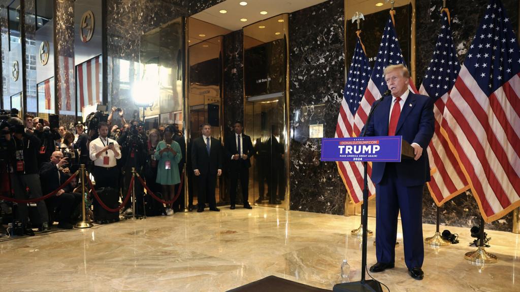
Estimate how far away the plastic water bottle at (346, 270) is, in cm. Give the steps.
Opposite edges: (345, 259), (345, 282)
Real span ≈ 20.4 cm
Span in the image = 282 − 259 = 23 px
Focal length ≈ 360 px
Depth = focal length × real span / span in the image = 360 × 20.4 / 23 = 319.3 cm
